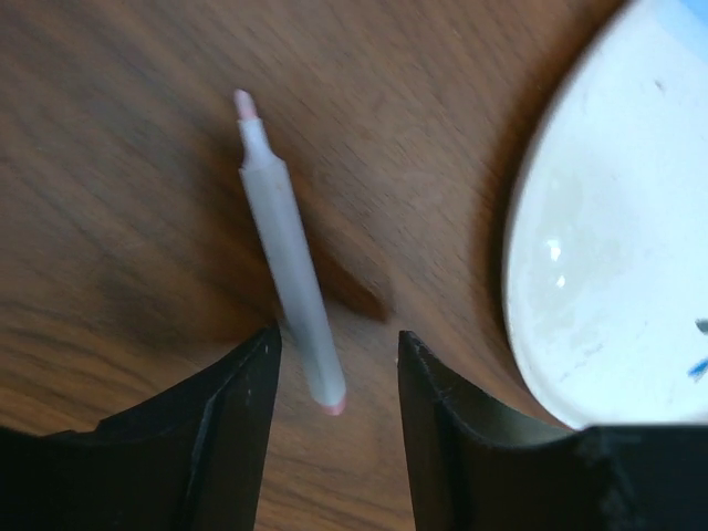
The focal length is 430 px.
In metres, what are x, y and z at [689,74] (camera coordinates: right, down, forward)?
(0.107, -0.063, 0.139)

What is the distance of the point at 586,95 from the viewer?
0.428 feet

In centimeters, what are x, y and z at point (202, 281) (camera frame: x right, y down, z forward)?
(-5.1, 0.4, 13.9)

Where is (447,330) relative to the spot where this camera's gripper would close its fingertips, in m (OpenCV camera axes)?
(0.042, -0.001, 0.019)

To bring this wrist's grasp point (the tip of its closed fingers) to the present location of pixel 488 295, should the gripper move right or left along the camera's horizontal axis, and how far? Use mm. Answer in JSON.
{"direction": "right", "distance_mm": 57}

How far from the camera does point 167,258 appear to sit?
0.134m

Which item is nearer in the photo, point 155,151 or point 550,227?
point 155,151

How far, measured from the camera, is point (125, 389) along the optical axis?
0.484 ft

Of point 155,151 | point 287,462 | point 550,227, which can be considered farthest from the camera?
point 287,462

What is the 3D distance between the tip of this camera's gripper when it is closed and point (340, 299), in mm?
14

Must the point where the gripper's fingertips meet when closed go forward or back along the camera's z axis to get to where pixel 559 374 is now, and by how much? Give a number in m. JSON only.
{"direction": "forward", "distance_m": 0.025}

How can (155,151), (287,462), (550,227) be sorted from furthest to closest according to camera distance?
1. (287,462)
2. (550,227)
3. (155,151)

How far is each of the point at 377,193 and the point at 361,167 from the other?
1.0 centimetres

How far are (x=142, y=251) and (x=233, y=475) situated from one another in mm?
75

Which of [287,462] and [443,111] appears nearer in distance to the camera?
[443,111]

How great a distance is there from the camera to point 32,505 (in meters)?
0.040

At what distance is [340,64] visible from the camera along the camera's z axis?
12.5 cm

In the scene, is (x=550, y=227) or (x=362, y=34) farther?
(x=550, y=227)

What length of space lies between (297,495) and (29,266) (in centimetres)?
13.2

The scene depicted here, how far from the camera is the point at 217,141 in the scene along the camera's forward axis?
4.93 inches

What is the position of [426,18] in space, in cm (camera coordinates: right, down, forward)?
(1.9, -7.3, 12.5)

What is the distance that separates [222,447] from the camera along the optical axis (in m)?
0.085

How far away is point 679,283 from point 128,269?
0.206 m

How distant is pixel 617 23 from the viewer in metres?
0.123

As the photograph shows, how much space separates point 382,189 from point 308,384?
0.250ft

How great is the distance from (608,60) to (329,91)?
84 millimetres

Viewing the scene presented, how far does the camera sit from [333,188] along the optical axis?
0.138m
